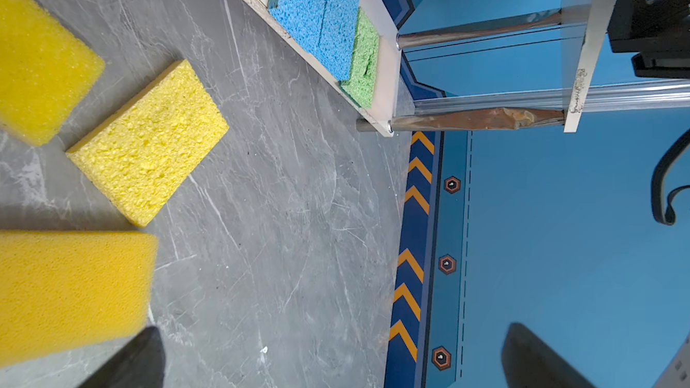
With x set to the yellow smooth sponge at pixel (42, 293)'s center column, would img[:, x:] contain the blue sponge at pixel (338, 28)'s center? yes
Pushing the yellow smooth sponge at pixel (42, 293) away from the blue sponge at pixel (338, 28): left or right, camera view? left
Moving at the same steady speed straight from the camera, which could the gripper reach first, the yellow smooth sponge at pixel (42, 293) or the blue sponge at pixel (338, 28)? the yellow smooth sponge
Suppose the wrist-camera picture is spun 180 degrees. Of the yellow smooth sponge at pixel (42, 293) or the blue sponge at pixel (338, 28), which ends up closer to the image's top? the yellow smooth sponge
